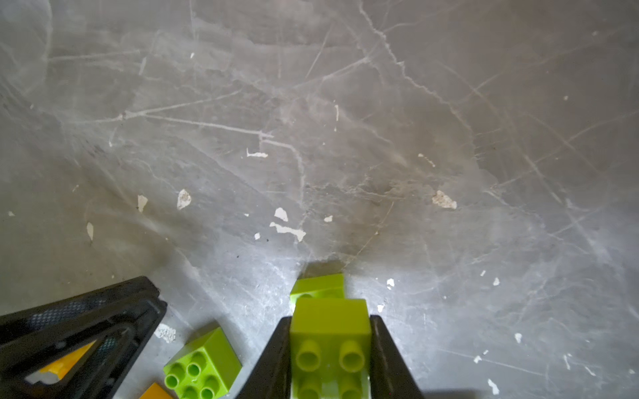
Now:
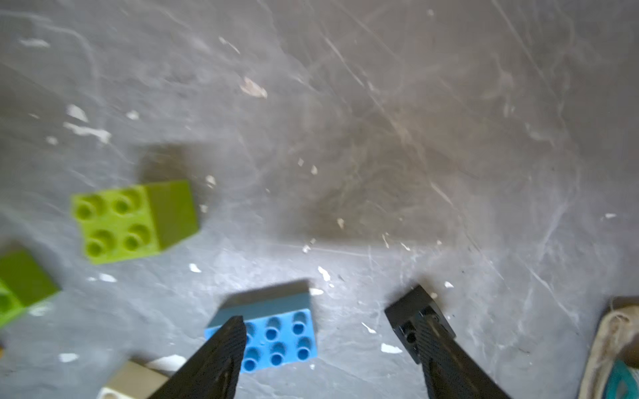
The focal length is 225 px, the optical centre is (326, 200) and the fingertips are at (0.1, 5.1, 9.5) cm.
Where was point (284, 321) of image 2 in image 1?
out of view
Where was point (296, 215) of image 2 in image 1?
[470, 325]
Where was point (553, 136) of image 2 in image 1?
out of view
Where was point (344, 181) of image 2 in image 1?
[527, 295]
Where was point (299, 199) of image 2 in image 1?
[476, 308]
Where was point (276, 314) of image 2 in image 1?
out of view
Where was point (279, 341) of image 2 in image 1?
out of view
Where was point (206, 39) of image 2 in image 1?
[406, 154]
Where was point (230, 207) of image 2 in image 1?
[405, 310]
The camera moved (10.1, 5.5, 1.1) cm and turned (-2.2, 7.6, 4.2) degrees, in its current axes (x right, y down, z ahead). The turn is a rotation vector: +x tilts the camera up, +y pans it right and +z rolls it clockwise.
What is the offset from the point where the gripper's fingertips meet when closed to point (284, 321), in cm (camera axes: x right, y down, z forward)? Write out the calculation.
In image 1: out of view, so can't triangulate
Depth ≈ 14.1 cm
Right of the camera ≈ -2.6 cm
Down from the camera ≈ 7.1 cm
Offset = (right, down, depth) - fingertips = (-2.6, 7.1, 14.1) - (0.1, 5.1, 9.5) = (-2.7, 2.0, 4.6) cm
Would the fingertips close on that exact spot? no
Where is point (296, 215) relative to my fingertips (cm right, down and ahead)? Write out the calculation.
In image 1: (470, 325)
Lens distortion: small
With the camera's turn undone = (470, 325) rotated by (2.2, -7.6, -4.2) degrees = (436, 297)
Shift in x = 436 - 296 = 140 px
Pixels from centre = 436 - 326 = 110 px
Depth = (focal length × move right - pixels from centre × move ahead) / shift = (225 × 10.1 - 110 × 1.1) / 140 = (2272.5 - 121) / 140 = 2151.5 / 140 = 15.4 cm
Right of the camera = (x - centre x) × depth / focal length = (296 - 326) × 15.4 / 225 = -2.1 cm
Down from the camera = (y - centre y) × depth / focal length = (215 - 200) × 15.4 / 225 = 1.0 cm
Offset = (right, down, depth) - fingertips = (-2.1, 1.0, 15.4) - (0.1, 5.1, 9.5) = (-2.2, -4.1, 5.9) cm
Would the fingertips close on that exact spot? no
